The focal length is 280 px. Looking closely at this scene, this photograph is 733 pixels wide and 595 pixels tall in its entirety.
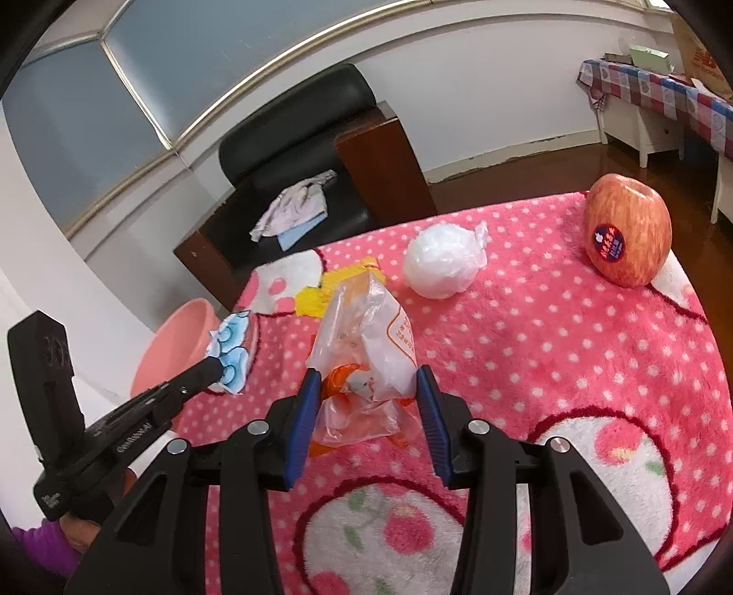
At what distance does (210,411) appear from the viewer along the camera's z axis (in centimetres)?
26.1

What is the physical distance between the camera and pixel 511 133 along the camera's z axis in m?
1.173

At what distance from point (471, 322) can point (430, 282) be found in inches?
1.69

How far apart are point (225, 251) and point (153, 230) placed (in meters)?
0.626

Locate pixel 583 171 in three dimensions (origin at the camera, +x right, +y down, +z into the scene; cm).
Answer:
(106.3, -64.3, 97.8)

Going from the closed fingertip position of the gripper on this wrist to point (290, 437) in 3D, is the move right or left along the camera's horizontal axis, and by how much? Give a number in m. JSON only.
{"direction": "left", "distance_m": 0.024}

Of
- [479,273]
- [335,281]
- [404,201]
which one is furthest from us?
[404,201]

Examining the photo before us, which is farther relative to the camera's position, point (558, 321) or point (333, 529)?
point (558, 321)

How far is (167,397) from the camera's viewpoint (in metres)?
0.134

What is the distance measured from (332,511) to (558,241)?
273mm

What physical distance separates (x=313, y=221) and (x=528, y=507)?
0.853 meters

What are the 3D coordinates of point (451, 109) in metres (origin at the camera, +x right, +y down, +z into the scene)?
(0.417, -0.961, 1.127)

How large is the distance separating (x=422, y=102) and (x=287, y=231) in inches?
37.31

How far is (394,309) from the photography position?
125 mm

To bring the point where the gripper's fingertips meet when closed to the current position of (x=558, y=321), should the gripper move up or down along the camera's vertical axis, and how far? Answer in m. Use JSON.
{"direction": "up", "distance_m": 0.023}

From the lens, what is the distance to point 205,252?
0.879 metres

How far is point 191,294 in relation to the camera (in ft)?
4.225

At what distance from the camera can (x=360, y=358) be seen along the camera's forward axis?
0.115 m

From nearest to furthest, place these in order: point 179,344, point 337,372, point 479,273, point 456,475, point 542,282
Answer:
point 456,475, point 337,372, point 542,282, point 479,273, point 179,344

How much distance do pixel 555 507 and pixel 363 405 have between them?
0.086m

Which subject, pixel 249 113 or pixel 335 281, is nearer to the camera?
pixel 335 281

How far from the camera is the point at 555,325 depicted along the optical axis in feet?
0.536

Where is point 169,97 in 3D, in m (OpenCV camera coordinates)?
(-1.154, -1.184, 0.994)

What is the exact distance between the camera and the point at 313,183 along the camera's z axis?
102.9cm

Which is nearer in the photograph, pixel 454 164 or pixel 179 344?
pixel 179 344

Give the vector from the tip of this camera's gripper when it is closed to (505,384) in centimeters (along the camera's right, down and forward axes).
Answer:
(8.6, 1.6, 2.9)

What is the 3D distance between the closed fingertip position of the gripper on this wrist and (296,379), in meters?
0.134
